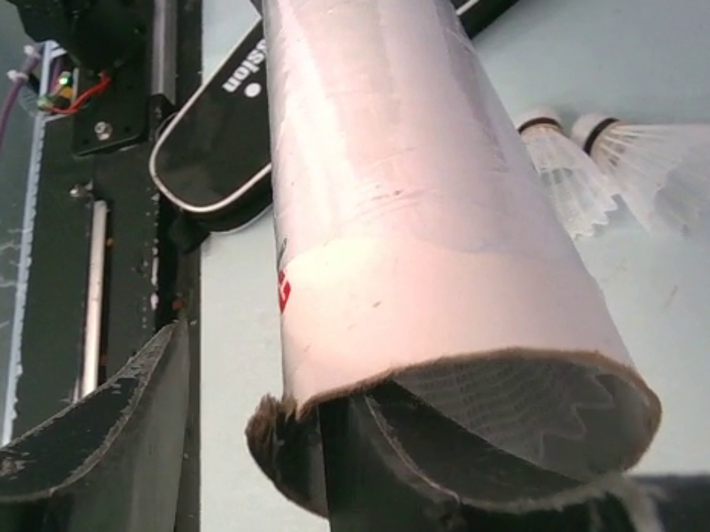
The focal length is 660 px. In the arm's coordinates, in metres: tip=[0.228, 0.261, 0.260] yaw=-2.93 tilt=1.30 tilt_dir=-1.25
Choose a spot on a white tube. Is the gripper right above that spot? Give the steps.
White tube: pixel (444, 298)
Where the gripper would land: (425, 454)
Gap right in the picture ≈ 0.047 m
Gap up in the picture ≈ -0.006 m (measured parallel to the ground, though from here the point appears above the landing spot)
Picture right, in the arm's axes = (cos(yaw), sin(yaw)) = (cos(-2.93), sin(-2.93)) = (-0.978, -0.210)
Picture up, in the arm's axes = (-sin(yaw), cos(yaw)) = (0.210, -0.978)
Move = gap right × picture right + gap up × picture up = 0.047 × (-0.978, -0.210) + (-0.006) × (0.210, -0.978) = (-0.047, -0.004) m
Goal = tip + move = (0.228, 0.261) + (-0.047, -0.004) = (0.181, 0.257) m
Distance to move = √((-0.047)² + (-0.004)²) = 0.047 m
Lined up (within 0.02 m)? 0.047 ≥ 0.02, so no
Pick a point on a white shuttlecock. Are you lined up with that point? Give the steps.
White shuttlecock: pixel (668, 163)
Where the gripper would land: (425, 454)
Gap right in the picture ≈ 0.138 m
Gap up in the picture ≈ 0.125 m
Picture right, in the arm's axes = (cos(yaw), sin(yaw)) = (cos(-2.93), sin(-2.93)) = (-0.978, -0.210)
Picture up, in the arm's axes = (-sin(yaw), cos(yaw)) = (0.210, -0.978)
Move = gap right × picture right + gap up × picture up = 0.138 × (-0.978, -0.210) + 0.125 × (0.210, -0.978) = (-0.109, -0.151) m
Goal = tip + move = (0.228, 0.261) + (-0.109, -0.151) = (0.119, 0.110) m
Distance to move = √((-0.109)² + (-0.151)²) = 0.186 m
Lined up (within 0.02 m)? 0.186 ≥ 0.02, so no
